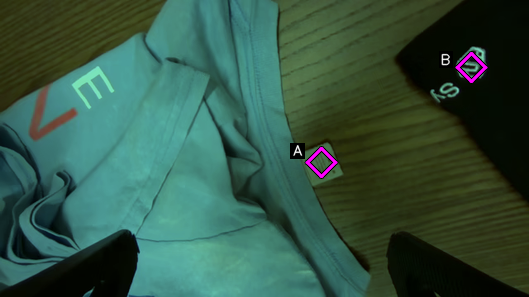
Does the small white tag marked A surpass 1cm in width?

Yep

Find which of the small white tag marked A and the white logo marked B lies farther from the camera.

The small white tag

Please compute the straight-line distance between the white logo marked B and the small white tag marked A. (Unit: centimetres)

Around 10.5cm

